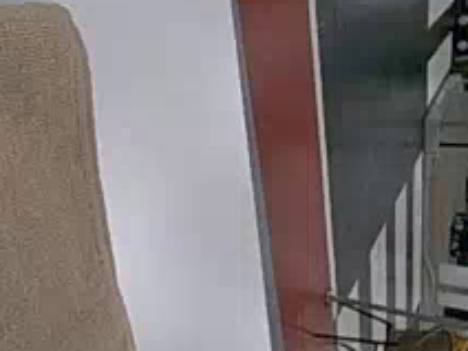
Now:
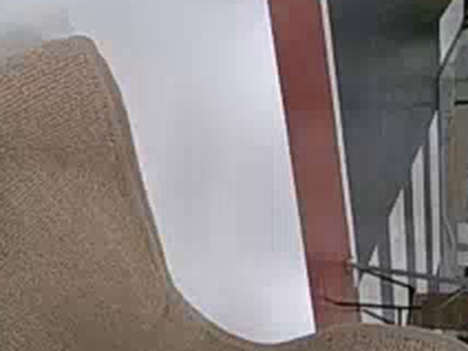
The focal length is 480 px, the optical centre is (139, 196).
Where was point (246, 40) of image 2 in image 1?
[208, 64]
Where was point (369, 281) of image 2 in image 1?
[348, 314]
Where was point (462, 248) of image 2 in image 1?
[442, 288]
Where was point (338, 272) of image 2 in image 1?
[317, 304]
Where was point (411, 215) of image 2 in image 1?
[393, 251]
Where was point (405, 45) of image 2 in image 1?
[392, 85]
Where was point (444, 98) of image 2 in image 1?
[430, 139]
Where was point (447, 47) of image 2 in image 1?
[433, 91]
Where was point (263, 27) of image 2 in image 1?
[227, 53]
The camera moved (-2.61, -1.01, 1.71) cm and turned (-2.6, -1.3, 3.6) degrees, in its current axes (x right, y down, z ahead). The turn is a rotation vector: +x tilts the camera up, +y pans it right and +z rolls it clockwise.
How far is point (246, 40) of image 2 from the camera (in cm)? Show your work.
Same point in image 1: (208, 64)
Lens distortion: small
Corrected for the turn = (208, 64) rotated by (2.6, 1.3, -3.6) degrees = (211, 35)
Parallax in x = 211 - 246 = -35 px
Pixels from centre = 211 - 139 = 72 px
Depth = (focal length * move right - pixels from centre * move ahead) / parallax = (480 * (-2.61) - 72 * 1.71) / (-35) = (-1252.8 - 123.12) / (-35) = -1375.92 / (-35) = 39.3 cm
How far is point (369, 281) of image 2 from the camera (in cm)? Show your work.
Same point in image 1: (348, 314)
Lens distortion: small
Corrected for the turn = (348, 314) rotated by (2.6, 1.3, -3.6) degrees = (365, 279)
Parallax in x = 365 - 369 = -4 px, too small to triangulate
Depth ~ 392.2 cm
